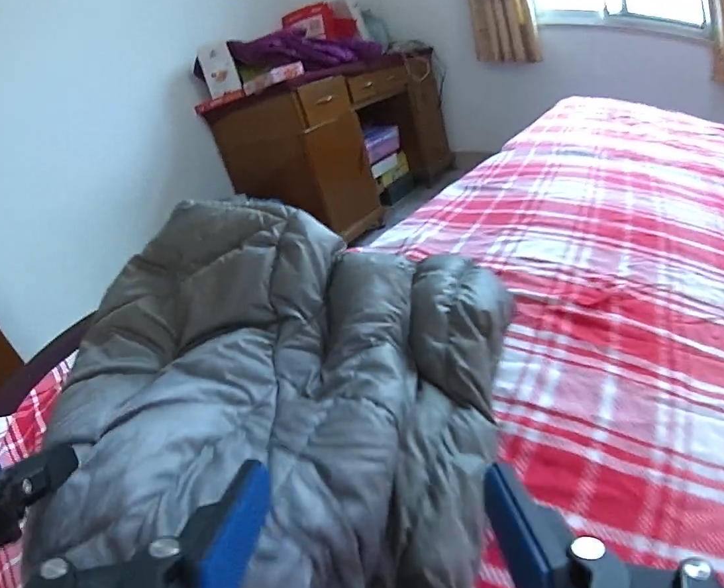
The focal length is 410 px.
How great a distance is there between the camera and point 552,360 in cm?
24.5

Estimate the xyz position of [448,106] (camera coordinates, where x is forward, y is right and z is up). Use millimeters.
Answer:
(2113, 473, 1086)

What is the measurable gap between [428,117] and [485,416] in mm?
2099

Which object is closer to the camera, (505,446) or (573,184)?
(505,446)

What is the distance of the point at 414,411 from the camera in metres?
0.184

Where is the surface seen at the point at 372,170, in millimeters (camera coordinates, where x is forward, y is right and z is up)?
(1813, 45, 570)

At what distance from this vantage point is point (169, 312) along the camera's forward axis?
0.811ft

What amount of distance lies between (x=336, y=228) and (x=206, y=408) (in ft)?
4.909

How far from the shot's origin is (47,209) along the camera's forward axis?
112.1 cm

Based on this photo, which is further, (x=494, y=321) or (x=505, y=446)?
(x=494, y=321)

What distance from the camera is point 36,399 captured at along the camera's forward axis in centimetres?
37.2

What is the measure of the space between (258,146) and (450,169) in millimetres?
1170

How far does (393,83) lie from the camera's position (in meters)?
1.734

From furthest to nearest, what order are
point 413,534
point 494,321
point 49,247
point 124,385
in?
point 49,247, point 494,321, point 124,385, point 413,534

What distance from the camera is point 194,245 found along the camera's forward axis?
0.881 feet

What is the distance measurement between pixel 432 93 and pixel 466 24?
45.2 centimetres

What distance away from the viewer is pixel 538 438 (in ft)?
0.660

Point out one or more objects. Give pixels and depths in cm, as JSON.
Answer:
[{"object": "bed cover", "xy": [684, 337], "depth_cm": 22.9}, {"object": "desk", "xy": [320, 145], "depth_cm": 145.7}, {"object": "padded jacket", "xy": [280, 390], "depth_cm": 18.5}]
